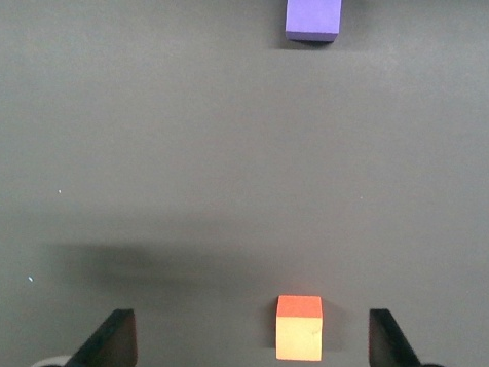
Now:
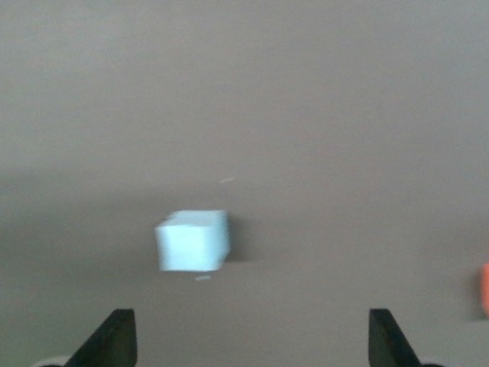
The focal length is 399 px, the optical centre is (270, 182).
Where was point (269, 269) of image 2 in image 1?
[86, 279]
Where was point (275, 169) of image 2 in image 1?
[96, 189]
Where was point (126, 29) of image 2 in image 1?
out of view
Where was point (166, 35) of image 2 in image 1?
[13, 61]
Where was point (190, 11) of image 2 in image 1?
[35, 45]
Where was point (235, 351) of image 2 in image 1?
[50, 352]
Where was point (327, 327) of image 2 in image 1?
hidden
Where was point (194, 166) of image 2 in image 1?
[27, 176]
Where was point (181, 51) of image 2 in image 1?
[24, 76]
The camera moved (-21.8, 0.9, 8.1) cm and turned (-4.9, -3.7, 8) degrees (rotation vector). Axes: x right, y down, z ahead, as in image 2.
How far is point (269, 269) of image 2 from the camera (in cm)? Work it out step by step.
Same point in image 1: (86, 279)
Lens distortion: small
Without the rotation = (86, 279) rotated by (4.9, 3.7, -8) degrees = (132, 263)
Disparity in x = 132 - 269 = -137 px
Pixels from centre = 132 - 270 = -138 px
Depth = (focal length × move right - pixels from centre × move ahead) / disparity = (399 × (-21.8) - (-138) × 8.1) / (-137) = (-8698.2 - (-1117.8)) / (-137) = -7580.4 / (-137) = 55.3 cm
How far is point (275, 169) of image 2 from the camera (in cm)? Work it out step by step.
Same point in image 1: (96, 189)
Lens distortion: small
Without the rotation = (96, 189) rotated by (4.9, 3.7, -8) degrees = (126, 177)
Disparity in x = 126 - 275 = -149 px
Pixels from centre = 126 - 270 = -144 px
Depth = (focal length × move right - pixels from centre × move ahead) / disparity = (399 × (-21.8) - (-144) × 8.1) / (-149) = (-8698.2 - (-1166.4)) / (-149) = -7531.8 / (-149) = 50.5 cm
